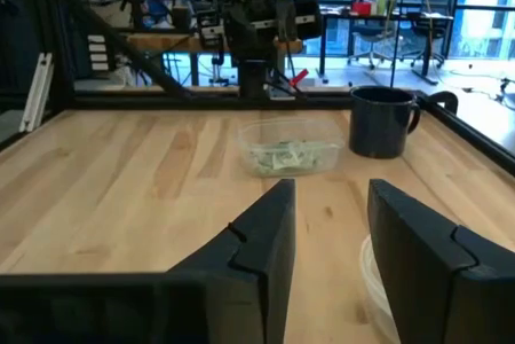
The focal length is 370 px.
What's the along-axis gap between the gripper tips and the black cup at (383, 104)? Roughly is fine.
0.41 meters
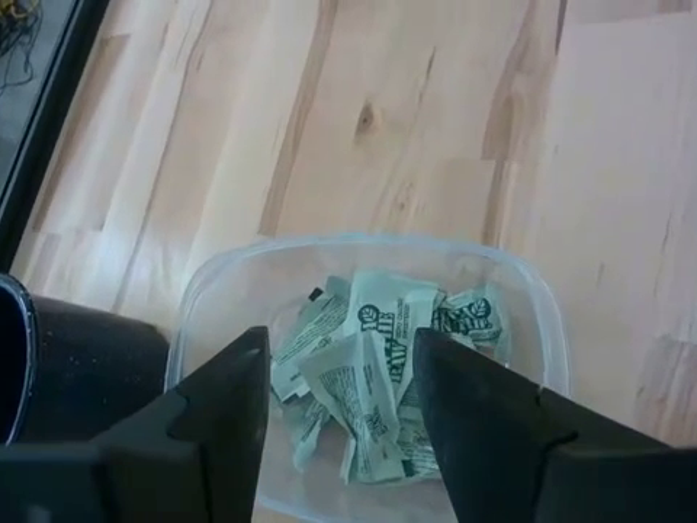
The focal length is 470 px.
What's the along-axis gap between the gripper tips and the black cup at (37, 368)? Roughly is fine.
0.06 meters
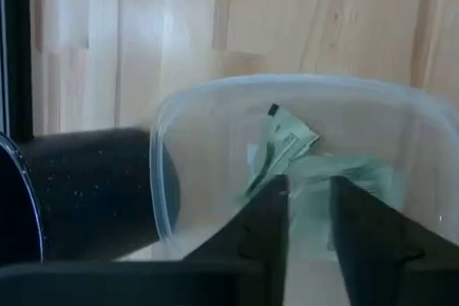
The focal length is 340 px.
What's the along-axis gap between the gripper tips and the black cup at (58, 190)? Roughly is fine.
0.05 meters
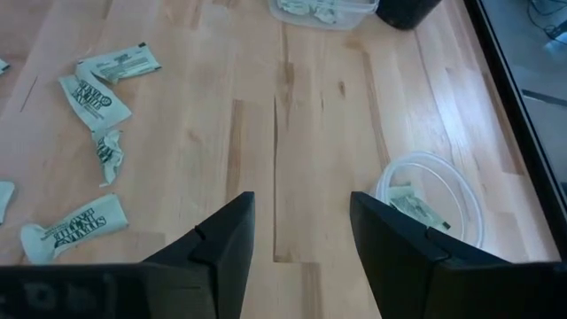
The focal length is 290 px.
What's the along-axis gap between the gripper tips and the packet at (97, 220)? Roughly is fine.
0.08 meters
